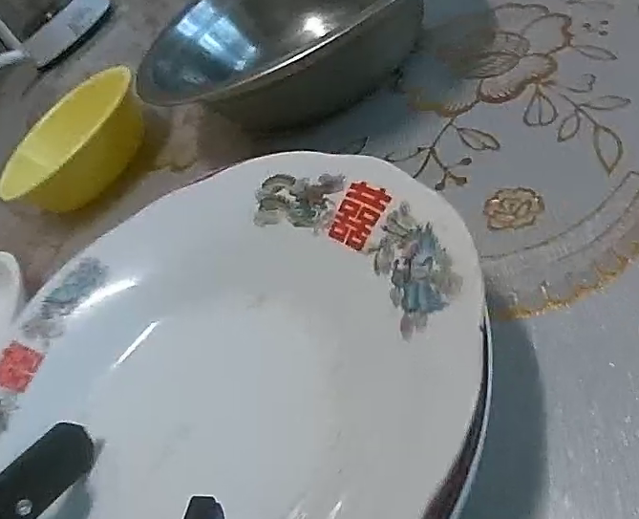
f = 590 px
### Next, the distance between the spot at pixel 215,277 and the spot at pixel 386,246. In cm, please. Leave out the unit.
8

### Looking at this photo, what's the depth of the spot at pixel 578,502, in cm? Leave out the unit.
13

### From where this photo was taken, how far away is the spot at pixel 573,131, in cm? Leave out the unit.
20

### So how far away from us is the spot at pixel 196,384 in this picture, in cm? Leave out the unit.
19

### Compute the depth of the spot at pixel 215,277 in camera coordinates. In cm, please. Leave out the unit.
21

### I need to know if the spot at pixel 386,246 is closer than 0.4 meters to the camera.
yep

